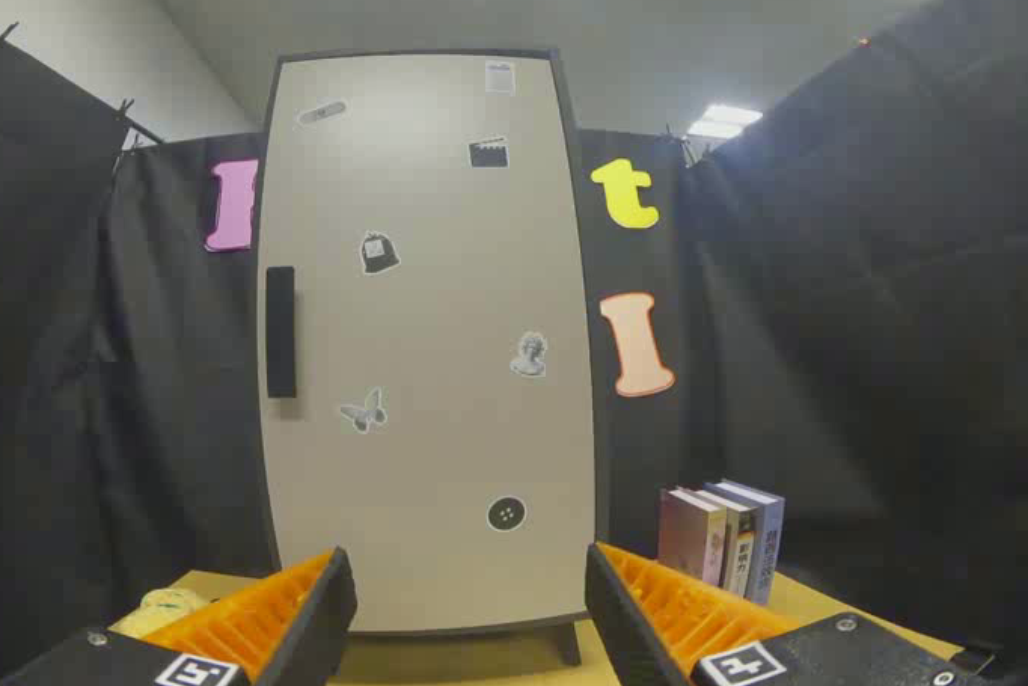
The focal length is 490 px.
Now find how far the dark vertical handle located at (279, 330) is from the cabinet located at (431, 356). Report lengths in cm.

Approximately 15.8cm

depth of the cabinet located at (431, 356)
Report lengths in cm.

Approximately 49.2cm

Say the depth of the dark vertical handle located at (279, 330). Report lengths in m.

Approximately 0.471m

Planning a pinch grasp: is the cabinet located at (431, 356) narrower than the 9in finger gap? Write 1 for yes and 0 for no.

0

